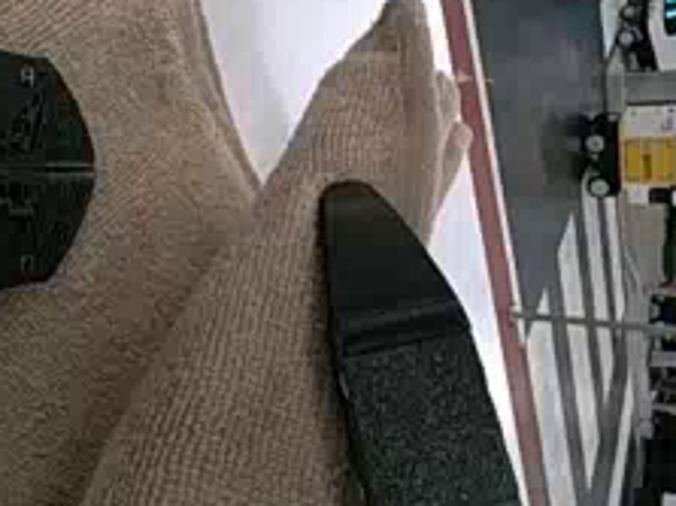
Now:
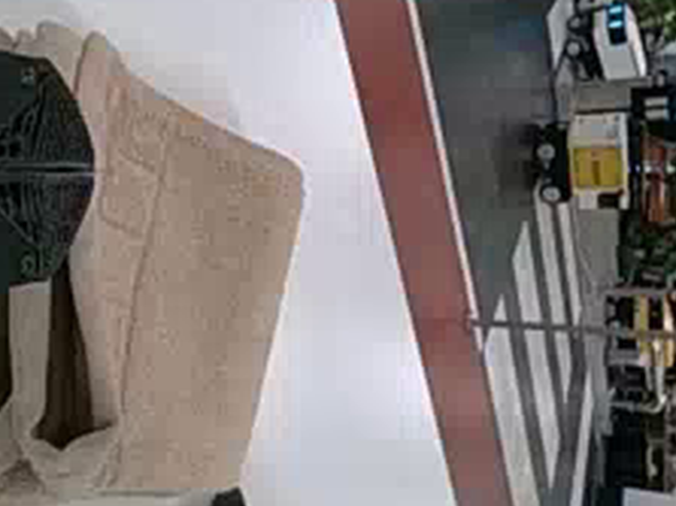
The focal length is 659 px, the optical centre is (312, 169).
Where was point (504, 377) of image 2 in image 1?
[545, 374]
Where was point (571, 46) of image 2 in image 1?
[623, 36]
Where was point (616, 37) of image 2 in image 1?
[672, 27]
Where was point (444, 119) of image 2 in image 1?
[492, 105]
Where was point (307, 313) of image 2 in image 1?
hidden
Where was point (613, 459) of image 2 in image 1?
[653, 463]
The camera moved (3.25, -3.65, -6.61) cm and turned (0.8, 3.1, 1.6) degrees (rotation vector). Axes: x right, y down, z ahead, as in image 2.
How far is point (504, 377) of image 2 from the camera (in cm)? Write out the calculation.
Same point in image 1: (545, 374)
Lens distortion: small
Without the rotation = (545, 374) rotated by (-0.8, -3.1, -1.6) degrees = (512, 374)
Parallax in x = 512 − 504 = 8 px, too small to triangulate
Estimated depth ≈ 426.2 cm
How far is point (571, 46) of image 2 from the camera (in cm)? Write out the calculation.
Same point in image 1: (623, 36)
Lens distortion: small
Without the rotation = (623, 36) rotated by (-0.8, -3.1, -1.6) degrees = (576, 41)
Parallax in x = 576 − 571 = 5 px, too small to triangulate
Estimated depth ≈ 722.8 cm
